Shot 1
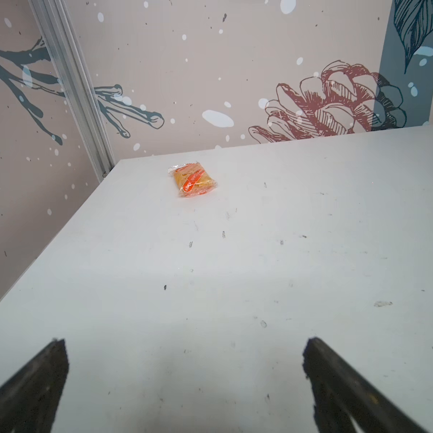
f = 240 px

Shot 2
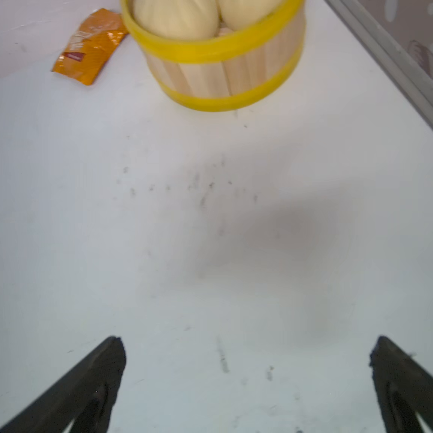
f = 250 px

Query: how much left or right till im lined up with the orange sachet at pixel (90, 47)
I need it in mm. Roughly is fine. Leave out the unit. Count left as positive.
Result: 177
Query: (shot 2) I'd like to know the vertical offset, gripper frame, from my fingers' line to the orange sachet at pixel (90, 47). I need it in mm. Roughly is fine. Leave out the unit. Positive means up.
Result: 110
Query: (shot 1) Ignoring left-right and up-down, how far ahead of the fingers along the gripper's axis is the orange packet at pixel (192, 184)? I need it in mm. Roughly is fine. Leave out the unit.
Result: 277
